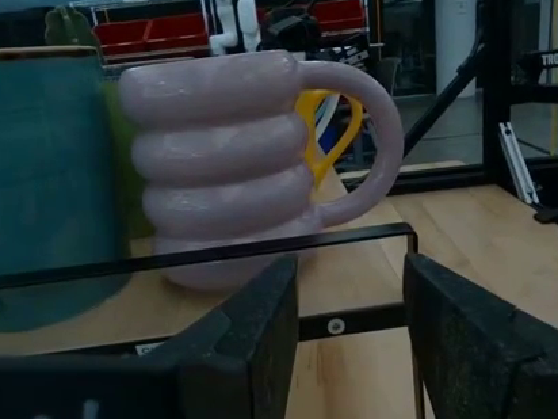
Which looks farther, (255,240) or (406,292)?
(255,240)

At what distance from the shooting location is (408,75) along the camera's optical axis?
4.96 meters

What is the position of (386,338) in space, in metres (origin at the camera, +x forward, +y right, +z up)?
(0.395, 0.099, -0.117)

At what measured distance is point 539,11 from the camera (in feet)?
13.91

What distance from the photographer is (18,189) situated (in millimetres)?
192

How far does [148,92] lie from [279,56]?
0.06 m

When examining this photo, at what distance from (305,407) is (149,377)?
32.9 centimetres

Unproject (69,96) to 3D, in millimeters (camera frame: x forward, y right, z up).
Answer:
(197, -90, 49)

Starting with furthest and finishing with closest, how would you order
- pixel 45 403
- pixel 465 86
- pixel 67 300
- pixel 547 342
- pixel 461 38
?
1. pixel 461 38
2. pixel 465 86
3. pixel 67 300
4. pixel 547 342
5. pixel 45 403

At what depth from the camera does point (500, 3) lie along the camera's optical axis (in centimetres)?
63.7

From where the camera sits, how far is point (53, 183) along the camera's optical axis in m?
0.20

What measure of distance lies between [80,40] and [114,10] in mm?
4188

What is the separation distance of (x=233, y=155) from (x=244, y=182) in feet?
0.05

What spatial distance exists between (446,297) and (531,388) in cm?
2.6

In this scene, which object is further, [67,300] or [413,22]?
[413,22]

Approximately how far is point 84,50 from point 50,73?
0.02 m

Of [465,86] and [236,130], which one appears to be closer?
[236,130]

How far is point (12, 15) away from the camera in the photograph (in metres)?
4.45

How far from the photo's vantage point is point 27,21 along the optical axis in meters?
4.44

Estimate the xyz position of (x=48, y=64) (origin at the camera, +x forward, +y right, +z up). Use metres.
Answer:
(0.187, -0.094, 0.060)

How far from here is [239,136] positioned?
18.9 cm

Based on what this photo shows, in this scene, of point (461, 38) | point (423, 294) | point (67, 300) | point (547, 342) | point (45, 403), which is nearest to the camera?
point (45, 403)

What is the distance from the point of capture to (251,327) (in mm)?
69
